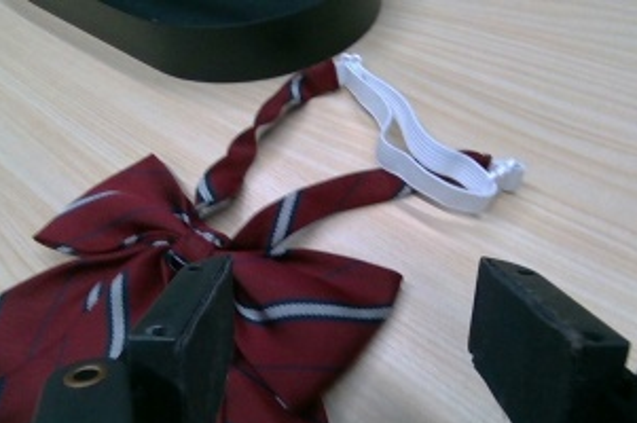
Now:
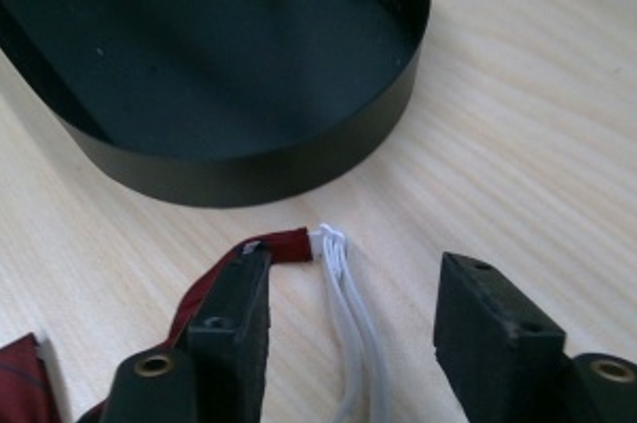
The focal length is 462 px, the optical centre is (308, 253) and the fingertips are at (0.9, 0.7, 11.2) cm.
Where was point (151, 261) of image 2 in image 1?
[227, 113]
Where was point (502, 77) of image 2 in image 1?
out of view
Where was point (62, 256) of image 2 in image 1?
[160, 122]
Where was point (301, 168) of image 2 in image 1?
[316, 34]
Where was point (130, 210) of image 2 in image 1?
[203, 92]
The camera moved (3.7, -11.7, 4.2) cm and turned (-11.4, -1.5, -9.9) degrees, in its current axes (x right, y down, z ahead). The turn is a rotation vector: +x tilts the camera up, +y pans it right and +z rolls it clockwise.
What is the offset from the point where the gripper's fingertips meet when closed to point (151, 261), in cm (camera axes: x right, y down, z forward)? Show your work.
In image 1: (227, 113)
Lens distortion: small
With the camera's turn undone = (227, 113) rotated by (11.4, 1.5, 9.9) degrees = (269, -6)
Parallax in y = -6 - 261 = -267 px
Pixels from centre = -6 - 253 = -259 px
Depth = (focal length × move down - pixels from centre × move ahead) / parallax = (462 × (-11.7) - (-259) × 4.2) / (-267) = (-5405.4 - (-1087.8)) / (-267) = -4317.6 / (-267) = 16.2 cm
Right of the camera = (x - centre x) × depth / focal length = (151 - 308) × 16.2 / 462 = -5.5 cm
Down from the camera = (y - centre y) × depth / focal length = (261 - 253) × 16.2 / 462 = 0.3 cm
From the fingertips = (right, down, depth) - fingertips = (-5.5, 0.3, 16.2) - (0.9, 0.7, 11.2) = (-6.4, -0.4, 5.0) cm
Is that point where the fingertips would close? no
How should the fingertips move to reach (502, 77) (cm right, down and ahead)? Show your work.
In image 1: out of view, so can't triangulate
Depth by eye ≈ 19.0 cm
Right of the camera = (x - centre x) × depth / focal length = (502 - 308) × 19.0 / 462 = 8.0 cm
Down from the camera = (y - centre y) × depth / focal length = (77 - 253) × 19.0 / 462 = -7.2 cm
From the fingertips = (right, down, depth) - fingertips = (8.0, -7.2, 19.0) - (0.9, 0.7, 11.2) = (7.1, -7.9, 7.8) cm
Is that point where the fingertips would close? no
